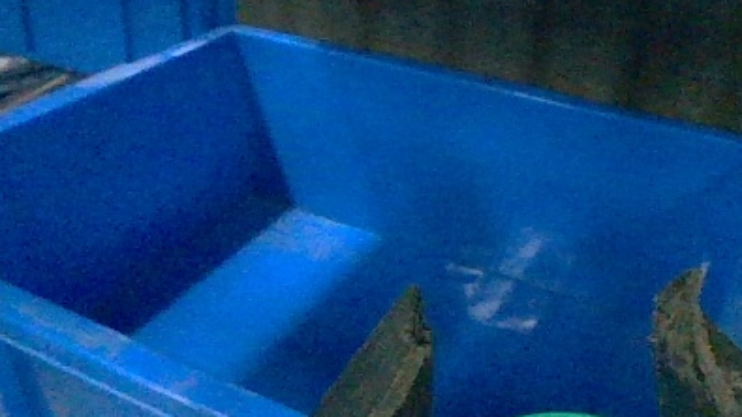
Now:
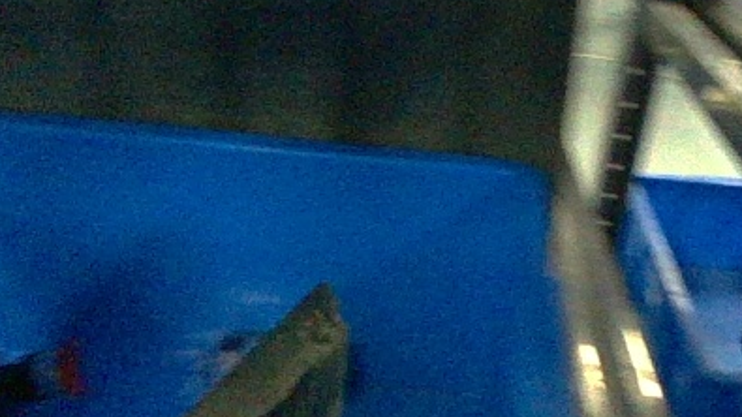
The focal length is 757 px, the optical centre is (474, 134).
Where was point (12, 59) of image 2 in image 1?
[391, 17]
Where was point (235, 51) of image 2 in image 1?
[549, 26]
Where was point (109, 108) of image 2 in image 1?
[451, 60]
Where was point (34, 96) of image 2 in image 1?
[402, 46]
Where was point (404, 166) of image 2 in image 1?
[669, 133]
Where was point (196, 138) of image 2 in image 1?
[510, 90]
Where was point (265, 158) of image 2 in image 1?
[559, 112]
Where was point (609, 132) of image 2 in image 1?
out of view
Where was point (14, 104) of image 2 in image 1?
[387, 50]
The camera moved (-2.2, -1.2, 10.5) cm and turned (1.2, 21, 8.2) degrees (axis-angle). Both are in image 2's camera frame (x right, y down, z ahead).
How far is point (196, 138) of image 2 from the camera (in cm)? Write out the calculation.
Match in image 1: (510, 90)
Lens distortion: small
With the camera's turn undone = (510, 90) rotated by (-1.2, -21, -8.2) degrees = (219, 120)
Disparity in x = 219 - 196 = 23 px
Pixels from centre = 219 - 474 = -255 px
Depth = (focal length * move right - pixels from centre * move ahead) / disparity = (757 * (-2.2) - (-255) * 10.5) / 23 = (-1665.4 - (-2677.5)) / 23 = 1012.1 / 23 = 44.0 cm
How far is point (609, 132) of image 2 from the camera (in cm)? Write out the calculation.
Match in image 1: out of view, so can't triangulate
Estimated depth: about 95.8 cm
